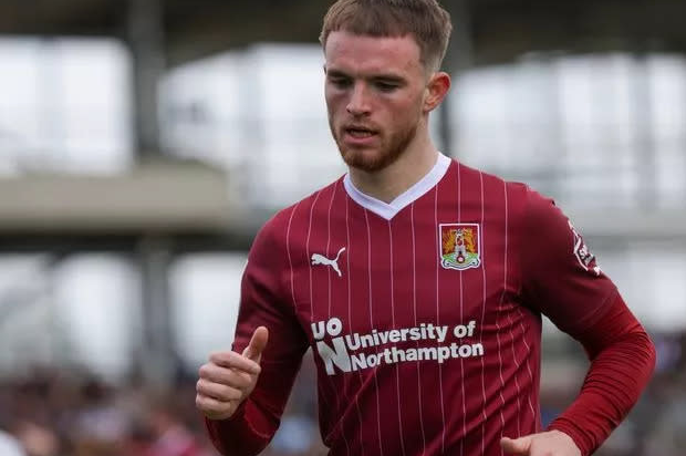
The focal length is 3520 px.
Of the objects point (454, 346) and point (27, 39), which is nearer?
point (454, 346)

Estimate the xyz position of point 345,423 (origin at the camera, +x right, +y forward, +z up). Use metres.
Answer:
(0.01, 7.88, -0.44)

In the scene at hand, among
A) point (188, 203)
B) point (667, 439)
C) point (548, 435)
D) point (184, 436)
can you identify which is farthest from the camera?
point (188, 203)

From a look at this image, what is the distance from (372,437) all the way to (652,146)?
5975 centimetres

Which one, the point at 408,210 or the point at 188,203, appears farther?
the point at 188,203

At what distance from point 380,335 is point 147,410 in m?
38.3

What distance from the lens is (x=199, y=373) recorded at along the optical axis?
7.69 meters

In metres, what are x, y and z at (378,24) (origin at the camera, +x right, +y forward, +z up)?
(0.08, 7.69, 0.44)

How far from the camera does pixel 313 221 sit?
816 centimetres

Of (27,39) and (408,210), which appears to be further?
(27,39)

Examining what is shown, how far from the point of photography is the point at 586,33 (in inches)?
2681

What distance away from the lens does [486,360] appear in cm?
775

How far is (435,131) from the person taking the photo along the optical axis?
6451 cm

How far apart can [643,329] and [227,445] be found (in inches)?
38.7

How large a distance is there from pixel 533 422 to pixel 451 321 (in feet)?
1.12

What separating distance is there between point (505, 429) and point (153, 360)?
51.8 metres

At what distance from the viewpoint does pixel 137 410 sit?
45639mm

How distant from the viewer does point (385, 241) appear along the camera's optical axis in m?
7.94

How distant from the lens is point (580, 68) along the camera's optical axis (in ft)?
223

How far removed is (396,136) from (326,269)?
1.27 feet

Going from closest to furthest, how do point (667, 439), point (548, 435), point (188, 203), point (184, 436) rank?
1. point (548, 435)
2. point (184, 436)
3. point (667, 439)
4. point (188, 203)

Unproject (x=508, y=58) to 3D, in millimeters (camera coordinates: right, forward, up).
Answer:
(3163, 67273, 3248)

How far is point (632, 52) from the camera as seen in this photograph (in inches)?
2696
